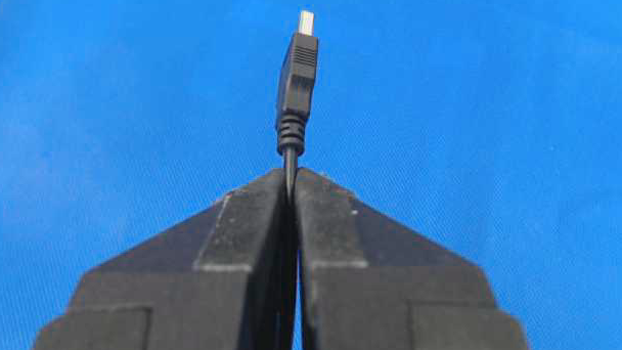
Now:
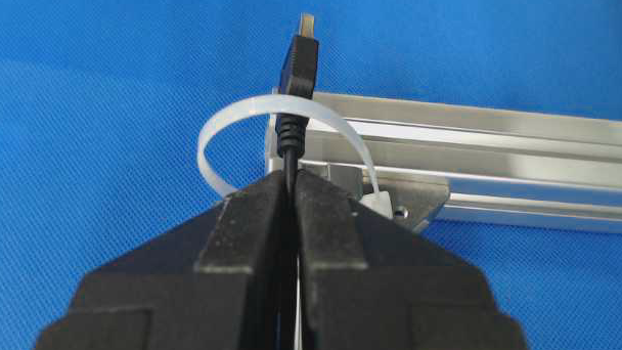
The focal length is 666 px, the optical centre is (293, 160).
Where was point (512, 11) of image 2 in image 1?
out of view
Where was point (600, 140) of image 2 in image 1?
out of view
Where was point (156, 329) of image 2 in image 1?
on the gripper
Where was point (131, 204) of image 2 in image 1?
[570, 116]
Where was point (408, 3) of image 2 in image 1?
out of view
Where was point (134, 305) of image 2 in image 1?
on the gripper
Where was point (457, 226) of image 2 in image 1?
out of view
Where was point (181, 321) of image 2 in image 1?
on the gripper
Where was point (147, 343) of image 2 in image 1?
on the gripper
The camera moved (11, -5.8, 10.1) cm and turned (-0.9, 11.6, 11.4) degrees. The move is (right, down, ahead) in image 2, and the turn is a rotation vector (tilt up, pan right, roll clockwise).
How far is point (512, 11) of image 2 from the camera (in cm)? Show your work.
Match in image 1: out of view, so can't triangulate
Depth by eye ≈ 29.6 cm
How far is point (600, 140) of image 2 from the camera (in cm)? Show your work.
Match in image 1: out of view, so can't triangulate
Depth by eye ≈ 22.0 cm
